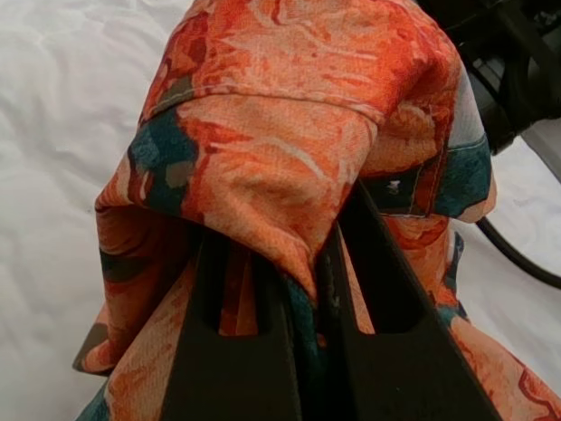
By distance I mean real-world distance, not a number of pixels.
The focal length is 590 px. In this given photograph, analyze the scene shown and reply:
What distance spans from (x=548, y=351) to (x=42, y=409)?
0.419m

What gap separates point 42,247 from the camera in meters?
0.412

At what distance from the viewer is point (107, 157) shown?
0.464 metres

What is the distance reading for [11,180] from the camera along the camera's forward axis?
424mm

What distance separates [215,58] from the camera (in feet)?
0.266

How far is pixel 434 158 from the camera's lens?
130 millimetres

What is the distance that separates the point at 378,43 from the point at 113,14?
1.658ft

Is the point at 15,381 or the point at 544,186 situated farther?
the point at 544,186

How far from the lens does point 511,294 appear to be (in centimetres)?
55.1

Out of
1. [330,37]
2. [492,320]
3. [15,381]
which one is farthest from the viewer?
[492,320]

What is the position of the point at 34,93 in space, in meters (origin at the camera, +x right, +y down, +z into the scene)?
(-0.203, -0.097, 0.465)

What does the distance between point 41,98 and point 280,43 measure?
1.433ft

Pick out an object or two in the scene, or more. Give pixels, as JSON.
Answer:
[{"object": "collar cloth", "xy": [275, 123]}]

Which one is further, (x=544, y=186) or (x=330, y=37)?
(x=544, y=186)

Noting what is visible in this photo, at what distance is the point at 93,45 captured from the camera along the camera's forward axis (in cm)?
50.9

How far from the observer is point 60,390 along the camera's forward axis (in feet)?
1.204

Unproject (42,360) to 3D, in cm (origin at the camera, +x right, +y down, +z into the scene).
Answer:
(-15.4, 9.7, 37.1)
